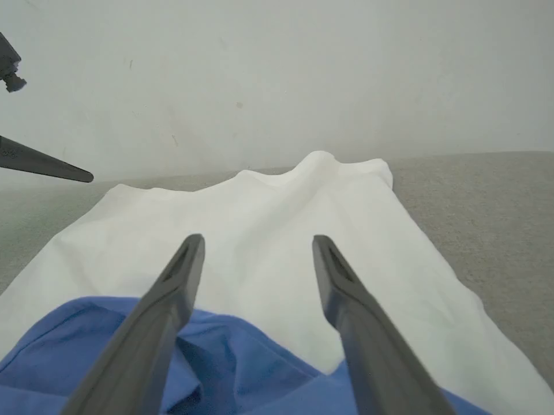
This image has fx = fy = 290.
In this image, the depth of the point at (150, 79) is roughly 42 centimeters.
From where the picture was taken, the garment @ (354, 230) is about 22 centimeters away.
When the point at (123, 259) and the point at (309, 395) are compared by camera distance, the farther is the point at (123, 259).
